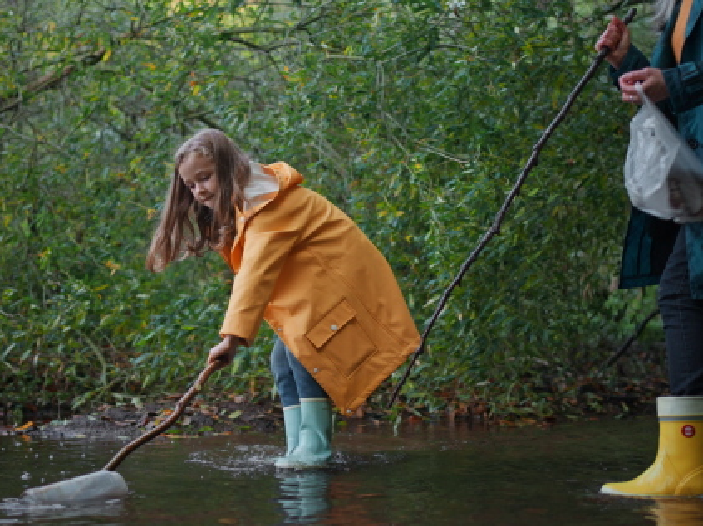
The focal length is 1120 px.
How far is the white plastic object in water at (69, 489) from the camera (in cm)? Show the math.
Edge pixels: (23, 497), (127, 483)
True span ≈ 33.3 cm
Span in pixels = √((127 − 23)² + (497 − 483)²) = 105 px
Depth = focal length × true span / span in pixels = 1120 × 33.3 / 105 = 355.2 cm
